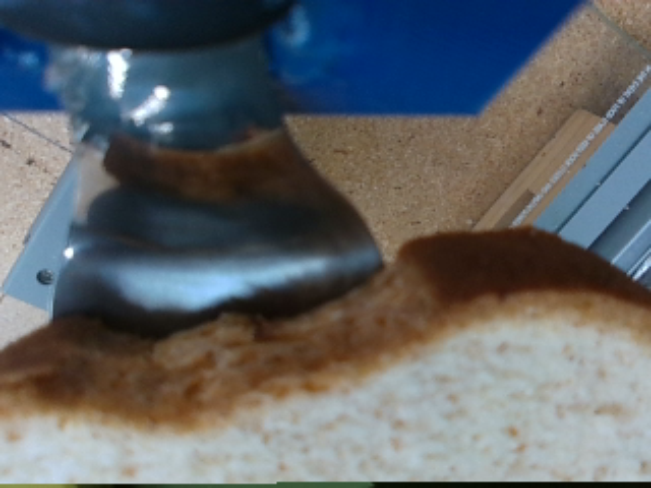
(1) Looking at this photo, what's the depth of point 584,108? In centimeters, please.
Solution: 30 cm
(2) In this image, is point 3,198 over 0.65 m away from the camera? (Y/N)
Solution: N
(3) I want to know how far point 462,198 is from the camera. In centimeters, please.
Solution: 31 cm
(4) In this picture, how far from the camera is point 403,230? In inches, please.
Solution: 12 in
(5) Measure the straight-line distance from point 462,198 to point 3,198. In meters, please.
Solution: 0.21 m
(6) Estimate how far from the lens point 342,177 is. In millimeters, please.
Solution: 298 mm
